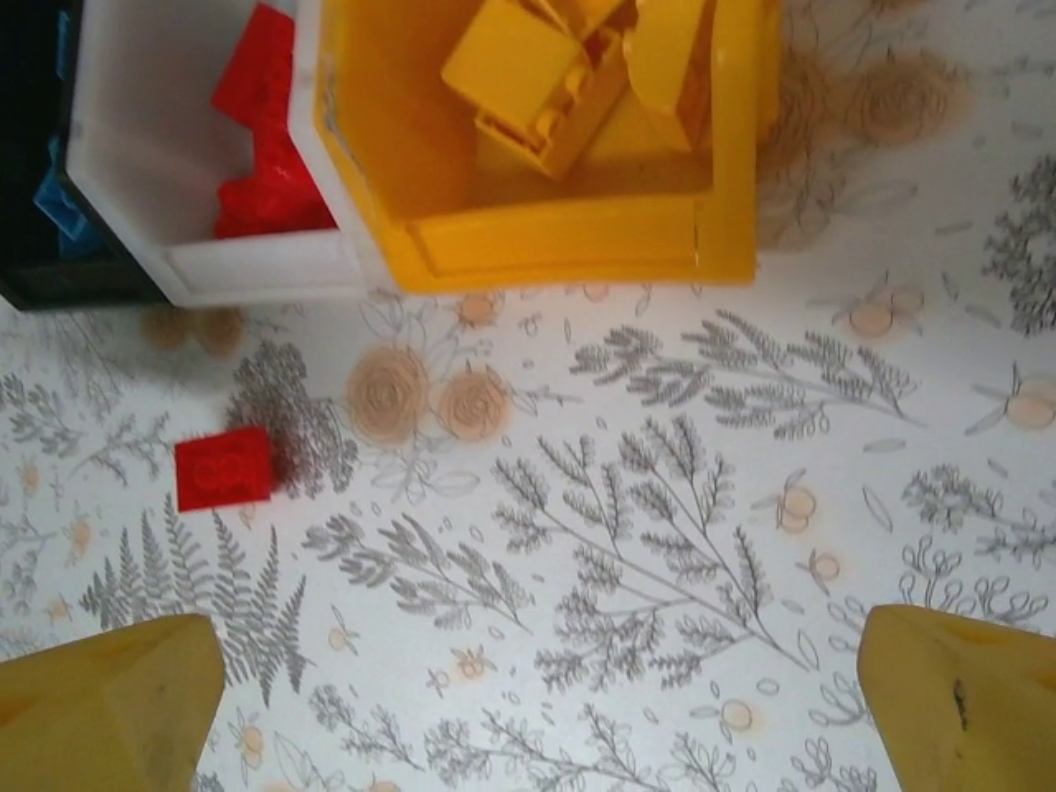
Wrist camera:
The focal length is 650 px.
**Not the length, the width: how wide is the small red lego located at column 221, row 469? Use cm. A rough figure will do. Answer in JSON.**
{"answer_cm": 3}

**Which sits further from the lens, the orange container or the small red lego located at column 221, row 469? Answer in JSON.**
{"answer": "small red lego"}

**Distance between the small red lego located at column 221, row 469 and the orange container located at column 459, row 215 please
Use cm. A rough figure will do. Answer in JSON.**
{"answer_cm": 16}

